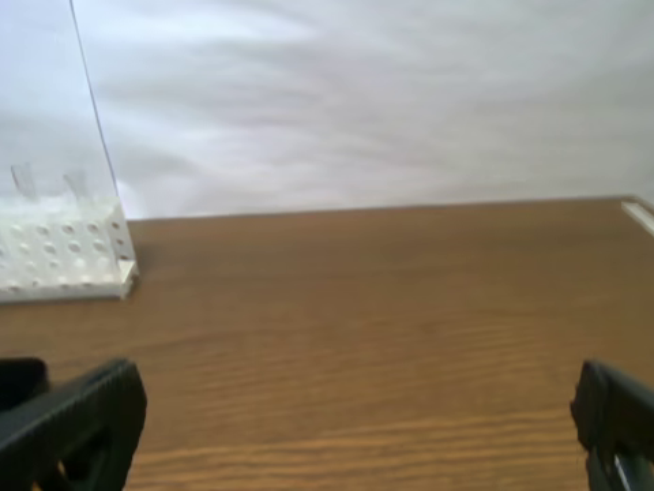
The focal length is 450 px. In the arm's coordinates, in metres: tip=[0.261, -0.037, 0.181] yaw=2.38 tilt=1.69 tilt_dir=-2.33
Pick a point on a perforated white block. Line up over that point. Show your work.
Perforated white block: pixel (19, 250)
Going straight down, the gripper lands: below the picture
Gap right in the picture ≈ -0.339 m
Gap up in the picture ≈ 0.269 m
Picture right, in the arm's axes = (cos(yaw), sin(yaw)) = (cos(2.38), sin(2.38)) = (-0.724, 0.690)
Picture up, in the arm's axes = (-sin(yaw), cos(yaw)) = (-0.690, -0.724)
Move = gap right × picture right + gap up × picture up = -0.339 × (-0.724, 0.690) + 0.269 × (-0.690, -0.724) = (0.060, -0.429) m
Target = tip + move = (0.261, -0.037) + (0.060, -0.429) = (0.321, -0.466) m
Length of the move = √(0.060² + (-0.429)²) = 0.433 m
Lined up already (within 0.02 m)? 0.433 ≥ 0.02, so no
